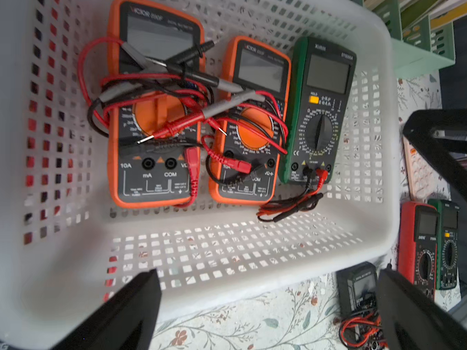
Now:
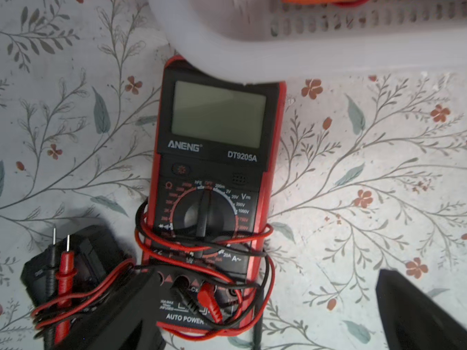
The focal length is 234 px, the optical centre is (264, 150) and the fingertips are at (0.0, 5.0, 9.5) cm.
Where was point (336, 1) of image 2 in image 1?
[162, 207]
